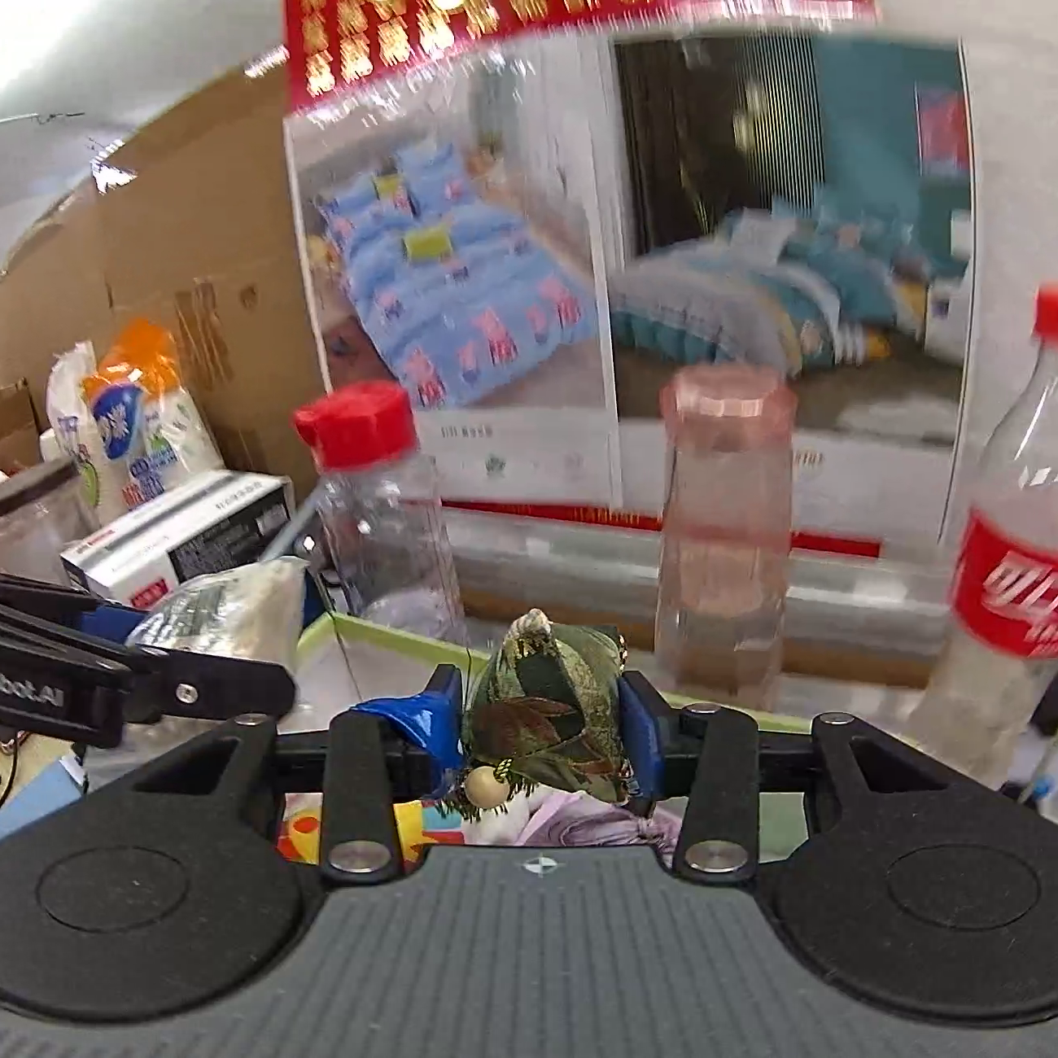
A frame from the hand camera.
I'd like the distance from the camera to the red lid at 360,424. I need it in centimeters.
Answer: It's about 27.5 centimeters away.
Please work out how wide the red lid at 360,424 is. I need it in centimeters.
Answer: 5.6 centimeters, roughly.
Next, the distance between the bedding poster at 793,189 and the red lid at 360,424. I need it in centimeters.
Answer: Around 24.3 centimeters, point to point.
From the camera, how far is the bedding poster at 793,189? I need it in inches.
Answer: It's roughly 9.8 inches from the lens.
